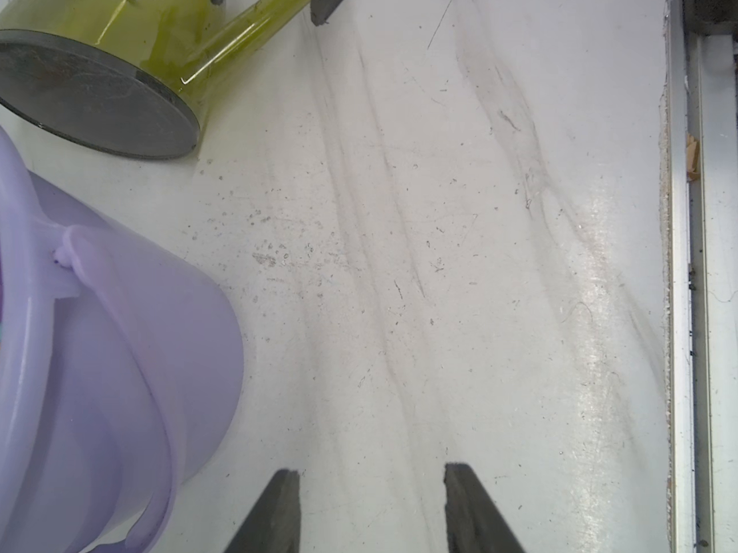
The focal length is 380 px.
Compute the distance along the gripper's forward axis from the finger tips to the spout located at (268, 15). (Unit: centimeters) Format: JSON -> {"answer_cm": 23.9}
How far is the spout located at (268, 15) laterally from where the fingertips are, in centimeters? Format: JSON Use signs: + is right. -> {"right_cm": -6.0}
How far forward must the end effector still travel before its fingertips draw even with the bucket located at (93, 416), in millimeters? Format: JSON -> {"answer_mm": 32}
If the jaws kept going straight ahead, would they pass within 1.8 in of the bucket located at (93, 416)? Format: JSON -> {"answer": false}
